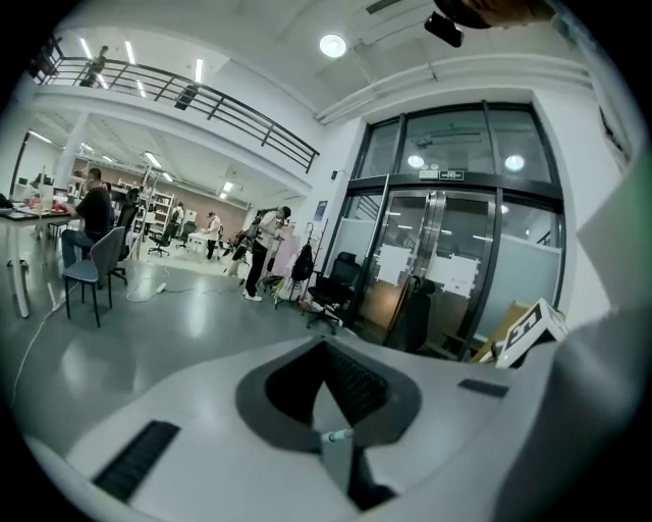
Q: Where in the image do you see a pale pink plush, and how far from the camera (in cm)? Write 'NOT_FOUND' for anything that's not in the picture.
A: NOT_FOUND
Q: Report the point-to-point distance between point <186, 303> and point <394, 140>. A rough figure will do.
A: ~454 cm
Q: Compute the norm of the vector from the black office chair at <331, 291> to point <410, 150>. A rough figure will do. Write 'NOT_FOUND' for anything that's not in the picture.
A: ~296 cm
